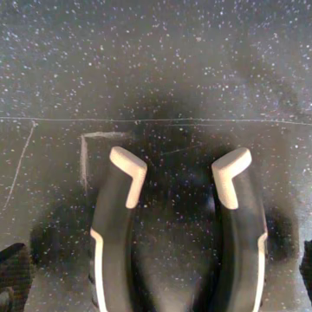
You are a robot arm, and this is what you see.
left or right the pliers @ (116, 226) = left
